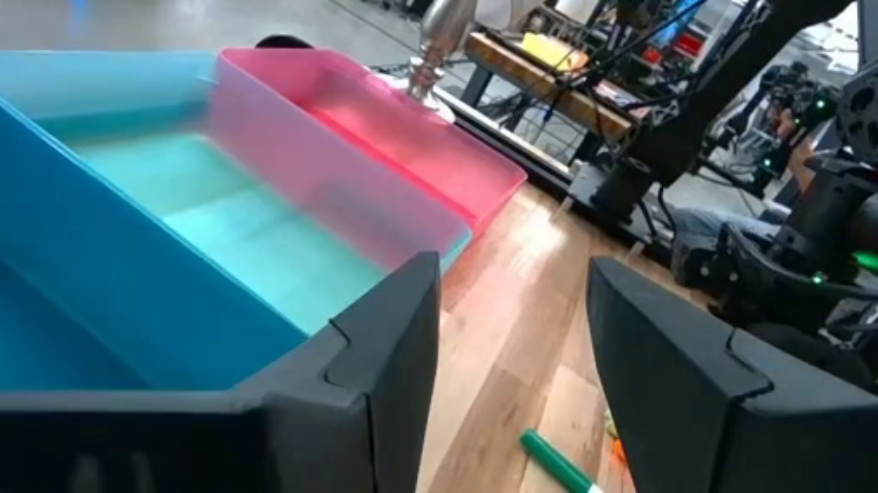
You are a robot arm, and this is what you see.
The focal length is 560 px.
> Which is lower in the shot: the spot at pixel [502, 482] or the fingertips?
the spot at pixel [502, 482]
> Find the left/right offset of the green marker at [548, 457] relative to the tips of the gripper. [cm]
3.3 cm right
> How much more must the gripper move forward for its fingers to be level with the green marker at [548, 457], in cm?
15.5 cm
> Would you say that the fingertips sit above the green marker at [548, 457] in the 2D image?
yes
